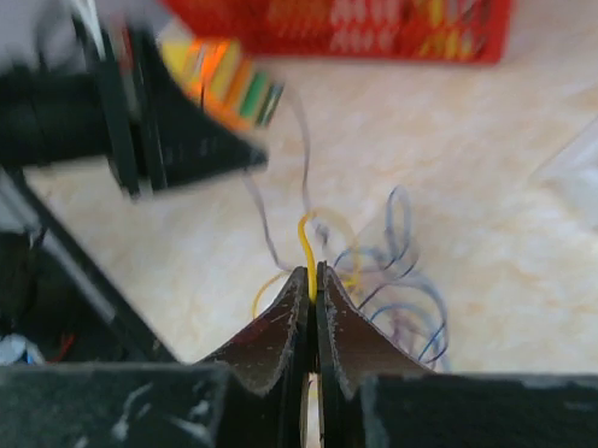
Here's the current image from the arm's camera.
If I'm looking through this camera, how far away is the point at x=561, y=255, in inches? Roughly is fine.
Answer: Around 15 inches
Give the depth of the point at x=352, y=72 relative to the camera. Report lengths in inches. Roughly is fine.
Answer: Around 22 inches
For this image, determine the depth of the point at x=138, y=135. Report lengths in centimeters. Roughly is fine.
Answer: Around 27 centimeters
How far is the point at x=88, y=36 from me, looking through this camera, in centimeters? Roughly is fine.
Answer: Around 25 centimeters
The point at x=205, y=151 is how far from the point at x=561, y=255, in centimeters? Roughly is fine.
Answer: Around 31 centimeters
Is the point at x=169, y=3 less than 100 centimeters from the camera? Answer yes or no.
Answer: Yes
